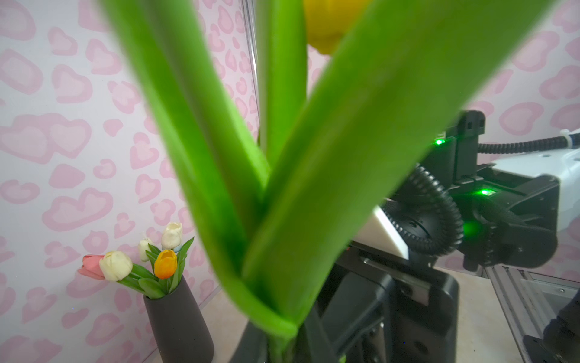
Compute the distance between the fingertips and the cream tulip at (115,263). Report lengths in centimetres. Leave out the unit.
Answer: 33.1
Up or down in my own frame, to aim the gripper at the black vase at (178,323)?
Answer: down
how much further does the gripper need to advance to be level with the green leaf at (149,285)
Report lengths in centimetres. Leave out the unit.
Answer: 18.1
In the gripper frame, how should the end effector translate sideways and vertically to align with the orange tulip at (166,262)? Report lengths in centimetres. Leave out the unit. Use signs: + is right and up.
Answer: (-17.4, -15.4)
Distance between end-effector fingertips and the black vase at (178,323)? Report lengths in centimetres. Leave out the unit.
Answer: 40.9
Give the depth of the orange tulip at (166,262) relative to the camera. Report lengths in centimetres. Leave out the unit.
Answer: 30.9
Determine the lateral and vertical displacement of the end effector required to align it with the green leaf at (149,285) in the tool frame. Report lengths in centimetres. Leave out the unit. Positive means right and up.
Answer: (-22.7, -22.1)
